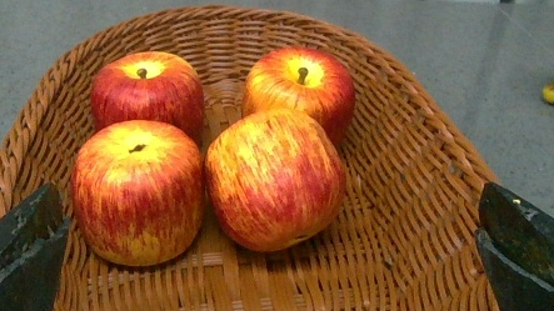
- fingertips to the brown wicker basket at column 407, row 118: 0.227m.
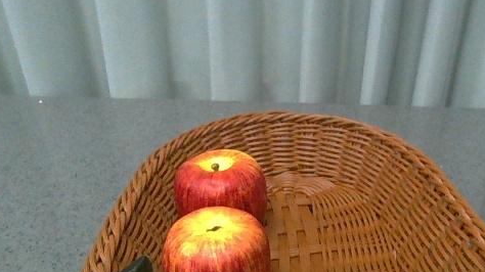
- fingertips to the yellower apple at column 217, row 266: 0.135m.
